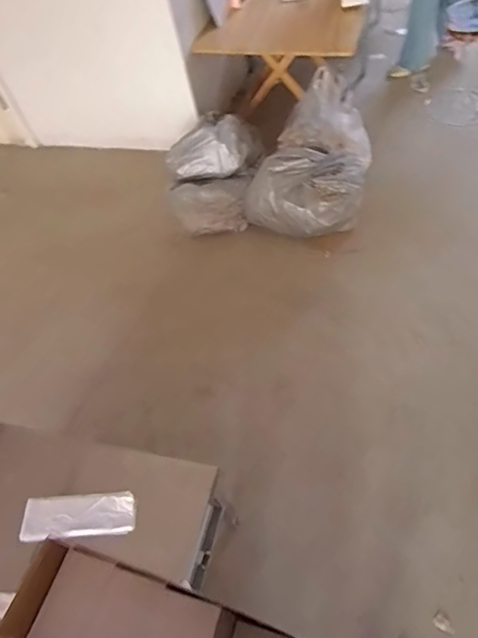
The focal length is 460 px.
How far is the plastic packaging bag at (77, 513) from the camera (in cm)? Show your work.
Endpoints: (22, 520), (136, 511)
Real size ~ 26.2 cm
Apparent size = sqrt((136 - 22)**2 + (520 - 511)**2) = 114 px
Distance from the camera = focal length * real size / apparent size = 460 * 26.2 / 114 = 105.7 cm
